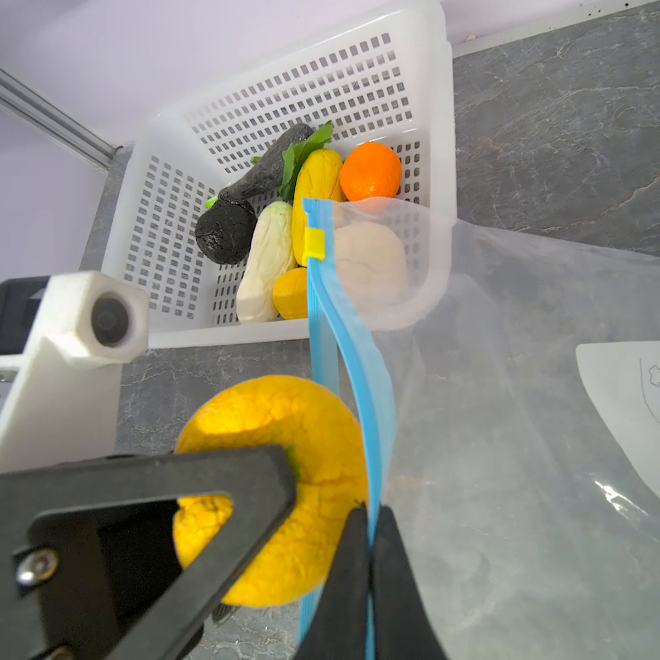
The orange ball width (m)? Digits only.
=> 0.057
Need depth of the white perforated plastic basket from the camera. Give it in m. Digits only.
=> 0.337
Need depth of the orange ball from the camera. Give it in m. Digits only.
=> 0.340
